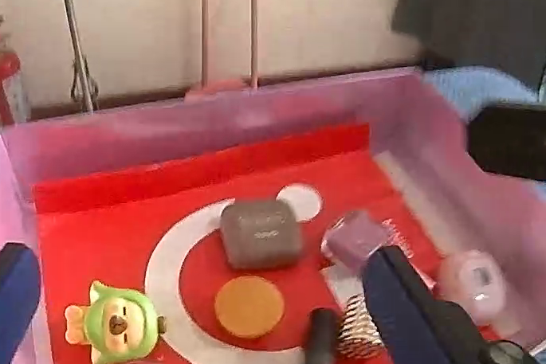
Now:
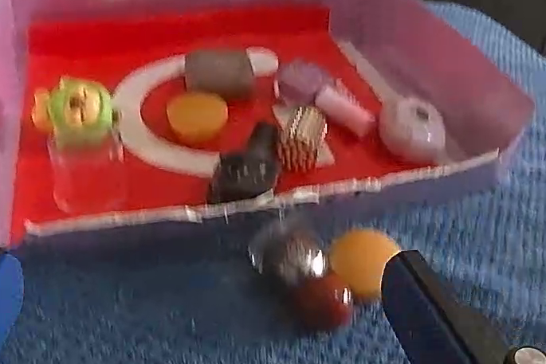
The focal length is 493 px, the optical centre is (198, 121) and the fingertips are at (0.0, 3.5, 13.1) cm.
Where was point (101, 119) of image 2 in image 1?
[147, 337]
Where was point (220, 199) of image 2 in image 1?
out of view
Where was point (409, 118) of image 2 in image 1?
[472, 281]
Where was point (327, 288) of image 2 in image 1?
out of view
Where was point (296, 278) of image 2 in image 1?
out of view
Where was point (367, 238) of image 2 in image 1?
out of view
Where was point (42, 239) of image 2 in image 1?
out of view
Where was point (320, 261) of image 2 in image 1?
out of view
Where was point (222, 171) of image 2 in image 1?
out of view
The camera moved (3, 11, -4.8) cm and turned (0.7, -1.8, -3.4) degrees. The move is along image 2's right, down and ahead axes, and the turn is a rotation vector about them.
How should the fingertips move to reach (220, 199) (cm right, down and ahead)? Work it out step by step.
Match in image 1: out of view, so can't triangulate
Depth by eye ≈ 24.0 cm
Right of the camera = (x - centre x) * depth / focal length = (220 - 198) * 24.0 / 493 = 1.1 cm
Down from the camera = (y - centre y) * depth / focal length = (199 - 121) * 24.0 / 493 = 3.8 cm
From the fingertips = (right, down, depth) - fingertips = (1.1, 3.8, 24.0) - (0.0, 3.5, 13.1) = (1.1, 0.3, 10.9) cm
Between the fingers? no
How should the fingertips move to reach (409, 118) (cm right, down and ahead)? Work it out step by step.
Match in image 1: (472, 281)
Lens distortion: too large to triangulate
Depth by eye ≈ 28.5 cm
Right of the camera ≈ 13.0 cm
Down from the camera ≈ -0.2 cm
From the fingertips = (right, down, depth) - fingertips = (13.0, -0.2, 28.5) - (0.0, 3.5, 13.1) = (13.0, -3.7, 15.4) cm
Between the fingers? no
